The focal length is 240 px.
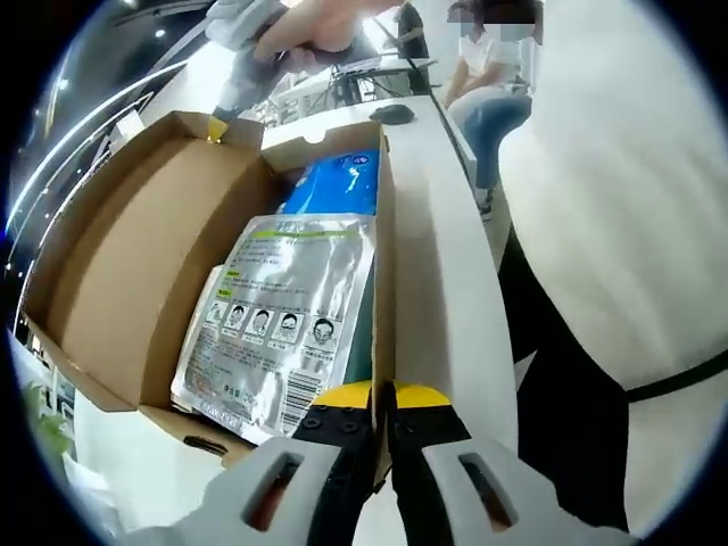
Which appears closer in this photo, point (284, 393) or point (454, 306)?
point (284, 393)

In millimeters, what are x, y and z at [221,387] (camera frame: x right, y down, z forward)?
(-91, 64, 110)

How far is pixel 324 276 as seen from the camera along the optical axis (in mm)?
143

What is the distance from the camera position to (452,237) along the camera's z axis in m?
0.227

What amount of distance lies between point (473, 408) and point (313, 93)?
2408 millimetres

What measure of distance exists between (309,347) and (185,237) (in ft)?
0.474

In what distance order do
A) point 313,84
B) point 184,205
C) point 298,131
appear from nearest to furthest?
point 184,205 < point 298,131 < point 313,84

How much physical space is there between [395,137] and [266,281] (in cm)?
36.9

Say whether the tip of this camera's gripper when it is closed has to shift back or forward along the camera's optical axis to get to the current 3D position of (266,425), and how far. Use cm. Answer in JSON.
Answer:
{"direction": "back", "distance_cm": 2.5}

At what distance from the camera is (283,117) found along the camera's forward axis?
6.480 ft

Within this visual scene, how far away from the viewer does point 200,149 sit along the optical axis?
195mm

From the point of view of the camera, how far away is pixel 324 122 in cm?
53.7

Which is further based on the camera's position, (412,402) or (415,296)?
(415,296)

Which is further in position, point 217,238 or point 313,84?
point 313,84

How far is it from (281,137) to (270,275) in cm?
59.1

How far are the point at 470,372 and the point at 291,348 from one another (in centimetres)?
12.1

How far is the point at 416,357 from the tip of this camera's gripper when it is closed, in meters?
0.056

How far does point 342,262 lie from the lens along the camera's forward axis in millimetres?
146

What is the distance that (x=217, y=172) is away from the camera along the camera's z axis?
0.192 meters

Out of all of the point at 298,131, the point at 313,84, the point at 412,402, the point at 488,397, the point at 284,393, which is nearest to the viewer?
the point at 412,402

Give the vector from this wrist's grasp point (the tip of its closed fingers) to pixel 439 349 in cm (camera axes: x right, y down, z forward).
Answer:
(4.9, 0.2, 4.5)

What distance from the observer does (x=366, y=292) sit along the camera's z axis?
0.447 feet

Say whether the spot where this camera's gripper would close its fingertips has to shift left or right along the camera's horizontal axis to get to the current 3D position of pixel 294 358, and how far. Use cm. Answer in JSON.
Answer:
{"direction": "left", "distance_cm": 4.1}

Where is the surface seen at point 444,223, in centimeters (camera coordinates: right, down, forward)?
(7.0, -5.7, 23.9)

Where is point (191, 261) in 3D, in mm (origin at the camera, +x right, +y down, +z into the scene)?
(-145, -14, 149)

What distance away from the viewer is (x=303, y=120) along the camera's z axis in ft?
2.026

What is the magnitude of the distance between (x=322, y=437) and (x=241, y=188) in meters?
0.234
